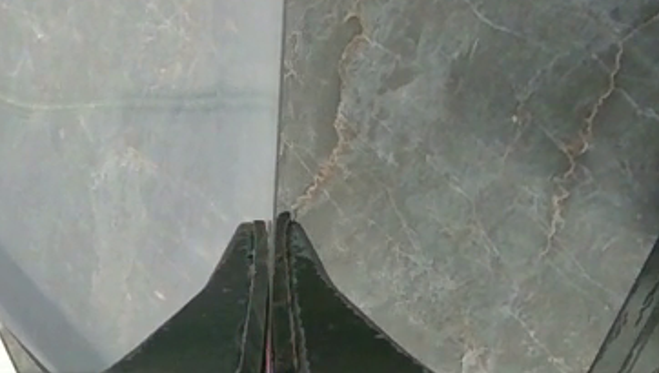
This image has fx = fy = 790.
Say which is nearer to the lens: the surface at column 328, row 55 or the surface at column 162, row 277.
surface at column 328, row 55
How much is the distance from the surface at column 426, row 330 to the surface at column 508, row 357, in metres? Just the number.
0.023
If I'm looking through this camera, how far away is the surface at column 28, row 162, in metres? Just the number.
0.331
What distance separates the surface at column 370, row 292 from the camera, in metres? Just the number.
0.208
Estimate the distance that separates the surface at column 162, row 277 and the surface at column 121, row 13. (in metres) Just the number.
0.095
Answer this for the image: the surface at column 426, row 330 closer to the camera than the surface at column 121, row 13? True or false?
true
Give the depth of the surface at column 508, row 357 relative to the camera. (in metres) Just the number.
0.183
What distance separates the surface at column 370, row 292 from the surface at column 328, row 55, in metres? Just the number.
0.063
